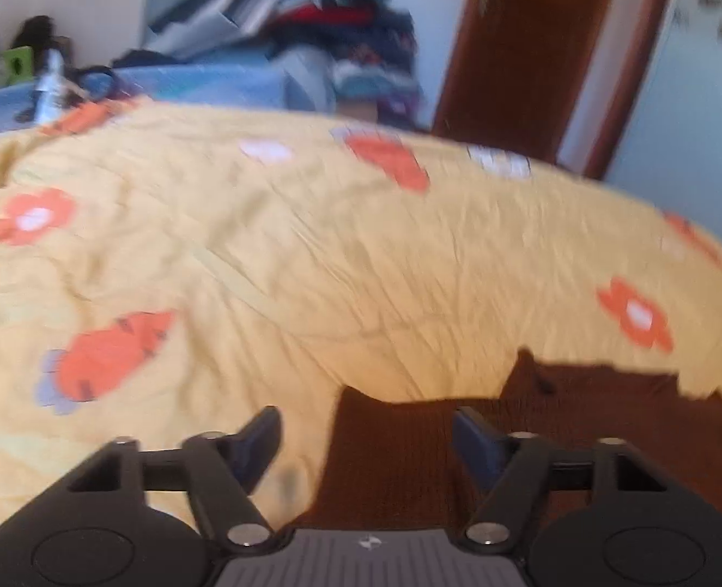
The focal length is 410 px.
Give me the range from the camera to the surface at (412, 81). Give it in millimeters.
The camera is separated from the surface at (412, 81) by 1824 mm.
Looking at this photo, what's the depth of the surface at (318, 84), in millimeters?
The surface at (318, 84) has a depth from the camera of 1617 mm.
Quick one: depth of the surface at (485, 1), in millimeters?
Measured from the camera, the surface at (485, 1) is 1755 mm away.
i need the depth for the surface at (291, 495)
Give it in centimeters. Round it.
From the lens, the surface at (291, 495) is about 16 cm away.
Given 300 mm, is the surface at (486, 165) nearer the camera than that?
No.
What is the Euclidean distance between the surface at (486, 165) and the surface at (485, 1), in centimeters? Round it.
The 3D distance between the surface at (486, 165) and the surface at (485, 1) comes to 198 cm.
